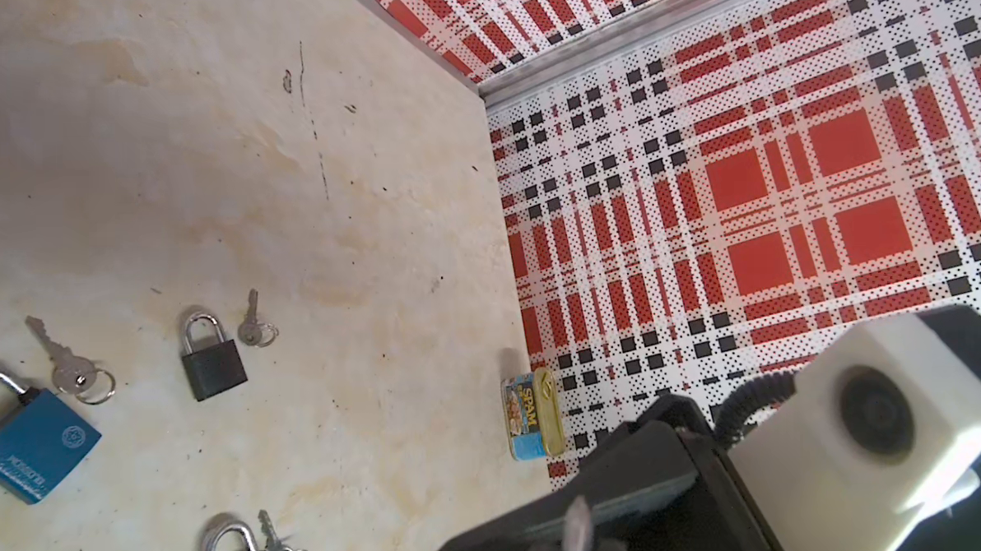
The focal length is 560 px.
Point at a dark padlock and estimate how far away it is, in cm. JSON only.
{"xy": [214, 368], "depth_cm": 35.1}
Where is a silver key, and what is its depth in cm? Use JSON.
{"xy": [258, 334], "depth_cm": 39.7}
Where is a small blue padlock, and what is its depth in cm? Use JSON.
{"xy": [39, 440], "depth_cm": 26.1}
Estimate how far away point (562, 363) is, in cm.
83.3
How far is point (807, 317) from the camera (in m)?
0.716
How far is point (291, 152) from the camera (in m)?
0.471
